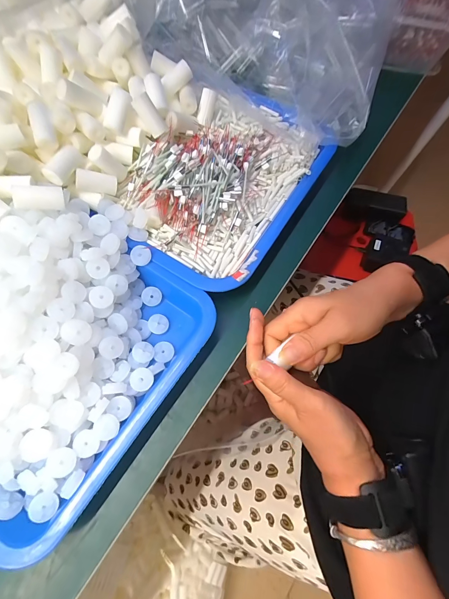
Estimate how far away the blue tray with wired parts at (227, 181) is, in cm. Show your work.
Edge pixels: (265, 103), (157, 263)
True span: about 23.6 cm
Apparent span = sqrt((265 - 157)^2 + (263 - 103)^2) = 193 px
Focal length: about 280 px
Depth = focal length * true span / apparent span = 280 * 23.6 / 193 = 34.2 cm
